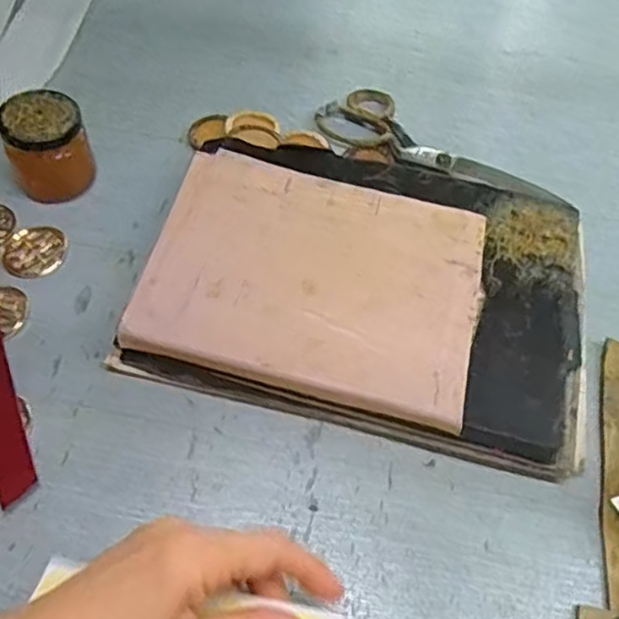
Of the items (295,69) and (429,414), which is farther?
(295,69)

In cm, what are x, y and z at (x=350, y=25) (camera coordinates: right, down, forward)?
(4.3, -29.6, 67.5)

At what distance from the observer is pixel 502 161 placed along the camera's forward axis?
56.8cm

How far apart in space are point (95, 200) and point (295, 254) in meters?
0.18

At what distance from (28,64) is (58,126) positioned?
7.13 inches

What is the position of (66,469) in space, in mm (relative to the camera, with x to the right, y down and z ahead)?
(-150, 98, 409)

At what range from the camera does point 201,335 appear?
411 mm

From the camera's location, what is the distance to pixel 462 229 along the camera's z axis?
471 millimetres

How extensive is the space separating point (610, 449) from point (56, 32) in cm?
60.7

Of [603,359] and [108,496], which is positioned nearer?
[108,496]

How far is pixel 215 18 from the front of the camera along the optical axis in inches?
25.68

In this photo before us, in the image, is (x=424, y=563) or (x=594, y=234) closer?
(x=424, y=563)

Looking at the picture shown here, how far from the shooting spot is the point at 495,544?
396mm

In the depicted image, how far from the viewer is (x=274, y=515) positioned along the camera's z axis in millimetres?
400

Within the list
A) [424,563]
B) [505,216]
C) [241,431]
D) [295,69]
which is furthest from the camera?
[295,69]

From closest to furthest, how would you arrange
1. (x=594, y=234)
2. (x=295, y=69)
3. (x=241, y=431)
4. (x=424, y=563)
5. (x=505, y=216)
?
1. (x=424, y=563)
2. (x=241, y=431)
3. (x=505, y=216)
4. (x=594, y=234)
5. (x=295, y=69)

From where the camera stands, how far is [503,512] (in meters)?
0.41

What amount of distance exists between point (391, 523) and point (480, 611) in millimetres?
68

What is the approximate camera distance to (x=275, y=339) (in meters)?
0.42

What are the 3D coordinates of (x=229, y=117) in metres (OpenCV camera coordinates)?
(-0.069, -0.166, 0.563)

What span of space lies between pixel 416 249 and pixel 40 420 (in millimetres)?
274

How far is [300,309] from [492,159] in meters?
0.25

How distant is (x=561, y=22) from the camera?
704mm
